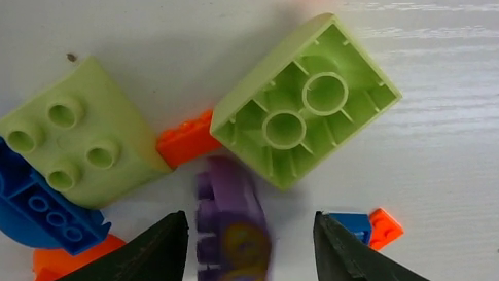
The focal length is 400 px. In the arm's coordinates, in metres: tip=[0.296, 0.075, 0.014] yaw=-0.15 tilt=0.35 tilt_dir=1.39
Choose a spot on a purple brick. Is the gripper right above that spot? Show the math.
Purple brick: pixel (234, 275)
Where the gripper would land: (249, 221)
Offset right in the picture ≈ -0.004 m
Offset up in the picture ≈ -0.002 m
Picture right, in the arm's axes = (cos(yaw), sin(yaw)) = (cos(-0.15), sin(-0.15)) = (0.989, -0.149)
Picture up, in the arm's axes = (-sin(yaw), cos(yaw)) = (0.149, 0.989)
Move = offset right · picture right + offset up · picture up = -0.004 · (0.989, -0.149) + (-0.002) · (0.149, 0.989) = (-0.004, -0.001) m
Target = tip + move = (0.296, 0.075) + (-0.004, -0.001) = (0.292, 0.074) m
Distance to move = √((-0.004)² + (-0.001)²) = 0.004 m
Lined up (within 0.02 m)? 0.004 < 0.02, so yes
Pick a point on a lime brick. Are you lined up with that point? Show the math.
Lime brick: pixel (305, 109)
Where the gripper would land: (249, 221)
Offset right in the picture ≈ 0.018 m
Offset up in the picture ≈ 0.046 m
Picture right, in the arm's axes = (cos(yaw), sin(yaw)) = (cos(-0.15), sin(-0.15)) = (0.989, -0.149)
Picture up, in the arm's axes = (-sin(yaw), cos(yaw)) = (0.149, 0.989)
Move = offset right · picture right + offset up · picture up = 0.018 · (0.989, -0.149) + 0.046 · (0.149, 0.989) = (0.025, 0.043) m
Target = tip + move = (0.296, 0.075) + (0.025, 0.043) = (0.321, 0.118) m
Distance to move = √(0.025² + 0.043²) = 0.050 m
Lined up (within 0.02 m)? 0.050 ≥ 0.02, so no
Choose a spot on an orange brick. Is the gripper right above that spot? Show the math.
Orange brick: pixel (186, 137)
Where the gripper would land: (249, 221)
Offset right in the picture ≈ -0.020 m
Offset up in the picture ≈ 0.032 m
Picture right, in the arm's axes = (cos(yaw), sin(yaw)) = (cos(-0.15), sin(-0.15)) = (0.989, -0.149)
Picture up, in the arm's axes = (-sin(yaw), cos(yaw)) = (0.149, 0.989)
Move = offset right · picture right + offset up · picture up = -0.020 · (0.989, -0.149) + 0.032 · (0.149, 0.989) = (-0.015, 0.035) m
Target = tip + move = (0.296, 0.075) + (-0.015, 0.035) = (0.281, 0.110) m
Distance to move = √((-0.015)² + 0.035²) = 0.038 m
Lined up (within 0.02 m)? 0.038 ≥ 0.02, so no
